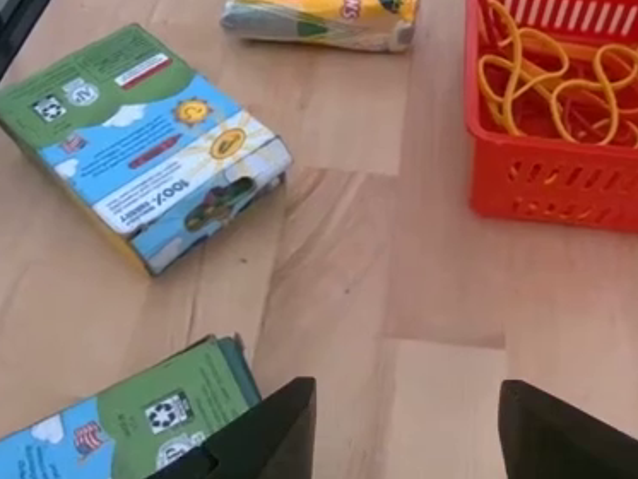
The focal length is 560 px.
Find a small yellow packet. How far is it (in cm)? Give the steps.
Pixel: (365, 21)
Edges: (221, 22), (414, 22)
Apparent span = 414 - 221 = 193 px
Physical span ≈ 9.4 cm
Distance from the camera = focal length × physical span / apparent span = 560 × 9.4 / 193 = 27.3 cm
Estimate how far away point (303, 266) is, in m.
0.222
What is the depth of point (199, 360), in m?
0.172
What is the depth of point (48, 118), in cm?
21.8
